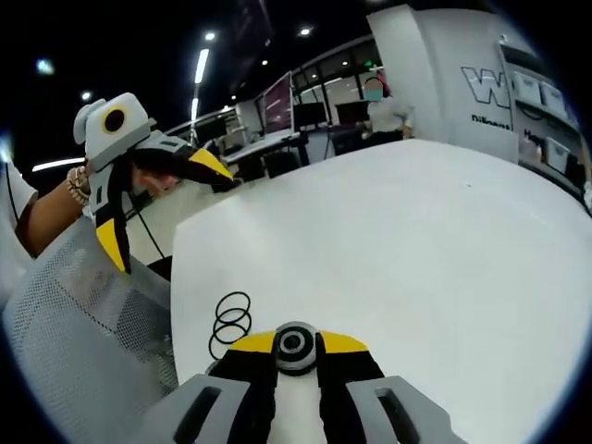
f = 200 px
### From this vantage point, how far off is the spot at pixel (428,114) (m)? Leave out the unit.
1.465

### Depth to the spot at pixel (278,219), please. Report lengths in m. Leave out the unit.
0.346

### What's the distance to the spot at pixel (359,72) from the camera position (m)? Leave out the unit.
2.525

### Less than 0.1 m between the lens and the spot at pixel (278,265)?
No.

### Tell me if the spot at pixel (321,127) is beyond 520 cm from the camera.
No.

